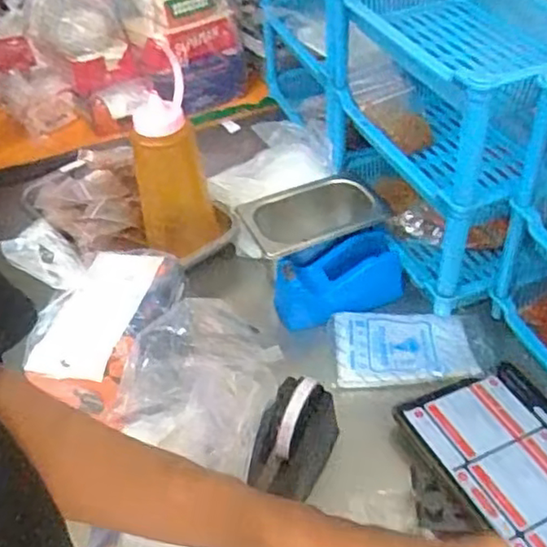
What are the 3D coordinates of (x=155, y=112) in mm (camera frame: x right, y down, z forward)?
(-135, -184, 731)

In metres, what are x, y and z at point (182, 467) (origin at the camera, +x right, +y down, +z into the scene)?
(-0.051, 0.110, 0.363)

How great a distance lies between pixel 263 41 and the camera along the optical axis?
3.586 feet

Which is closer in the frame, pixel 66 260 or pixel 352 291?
pixel 66 260

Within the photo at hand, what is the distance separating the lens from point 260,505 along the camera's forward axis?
346 millimetres

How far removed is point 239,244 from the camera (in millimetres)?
846

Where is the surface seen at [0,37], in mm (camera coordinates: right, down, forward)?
(-494, -426, 1157)

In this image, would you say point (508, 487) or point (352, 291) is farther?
point (352, 291)

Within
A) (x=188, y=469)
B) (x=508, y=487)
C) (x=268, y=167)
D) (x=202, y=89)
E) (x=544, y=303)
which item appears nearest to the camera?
(x=188, y=469)

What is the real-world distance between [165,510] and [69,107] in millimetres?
878

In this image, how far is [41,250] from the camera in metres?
0.615

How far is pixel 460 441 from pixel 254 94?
69.7 cm

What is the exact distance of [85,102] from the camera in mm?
1068

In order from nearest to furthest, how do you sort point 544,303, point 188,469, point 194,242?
point 188,469 < point 544,303 < point 194,242

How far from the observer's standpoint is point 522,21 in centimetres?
68.3

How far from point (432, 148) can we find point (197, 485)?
553 mm

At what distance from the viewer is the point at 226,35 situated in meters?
1.077

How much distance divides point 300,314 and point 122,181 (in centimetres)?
34.6

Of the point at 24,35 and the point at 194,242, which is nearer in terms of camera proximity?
the point at 194,242

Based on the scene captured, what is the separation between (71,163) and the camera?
3.120 ft

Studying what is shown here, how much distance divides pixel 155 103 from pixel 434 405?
1.497ft

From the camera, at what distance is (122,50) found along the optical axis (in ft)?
3.440

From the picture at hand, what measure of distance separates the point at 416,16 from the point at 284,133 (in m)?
0.281
